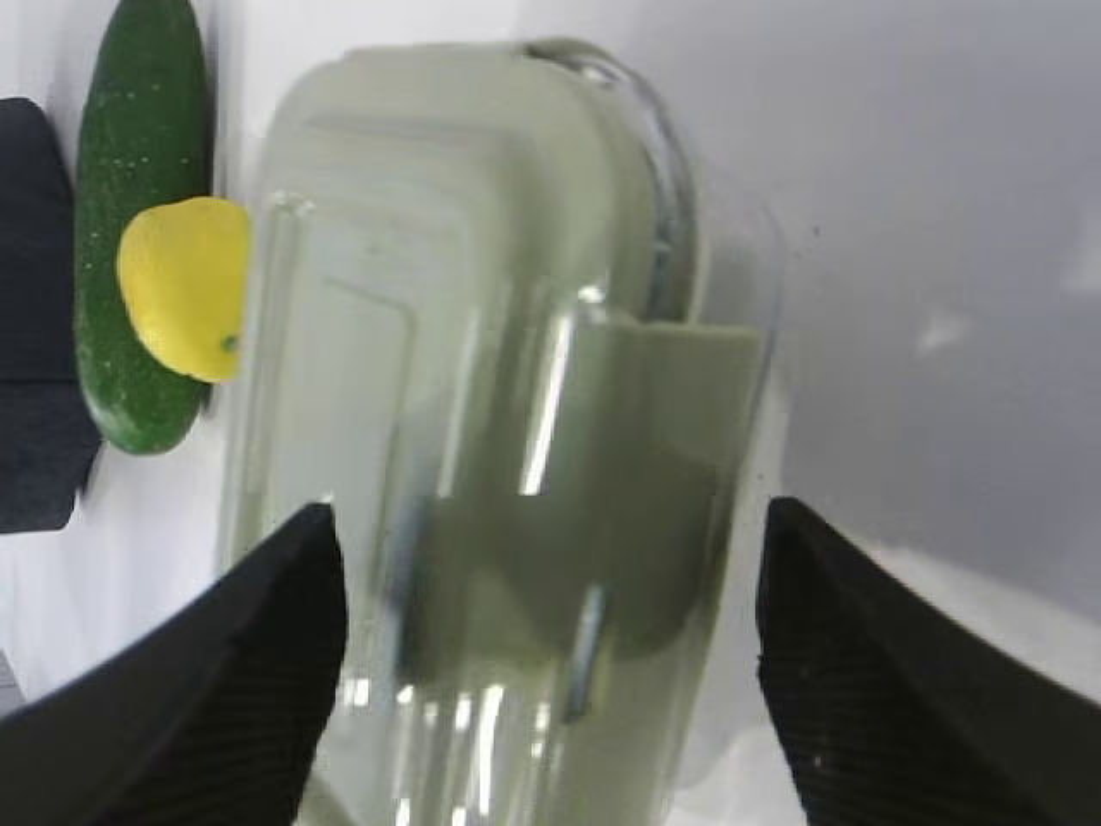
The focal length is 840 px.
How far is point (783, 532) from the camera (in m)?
0.106
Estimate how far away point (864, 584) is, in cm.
9.3
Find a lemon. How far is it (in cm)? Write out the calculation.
Pixel: (181, 250)
Endpoints: (172, 369), (189, 199)
Size in the image = √((189 - 172)² + (369 - 199)²) = 171 px
Physical size ≈ 5.3 cm
Distance from the camera = focal length · physical size / size in the image = 840 · 5.3 / 171 = 26.0 cm
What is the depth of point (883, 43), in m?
0.125
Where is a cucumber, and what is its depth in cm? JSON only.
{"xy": [143, 159], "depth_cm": 30.2}
